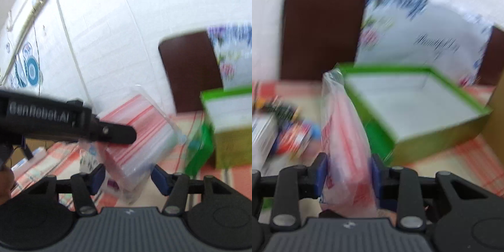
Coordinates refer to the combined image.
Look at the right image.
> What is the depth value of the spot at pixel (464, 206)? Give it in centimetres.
Approximately 7.0cm.
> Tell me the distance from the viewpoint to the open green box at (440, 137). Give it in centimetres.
About 34.5cm from the camera.
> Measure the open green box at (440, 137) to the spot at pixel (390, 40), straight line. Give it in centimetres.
Estimated: 26.5cm.
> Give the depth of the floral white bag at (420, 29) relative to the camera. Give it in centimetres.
It's about 49.3cm away.
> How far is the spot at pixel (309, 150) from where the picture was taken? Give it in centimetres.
Around 29.9cm.
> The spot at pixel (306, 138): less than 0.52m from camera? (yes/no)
Yes
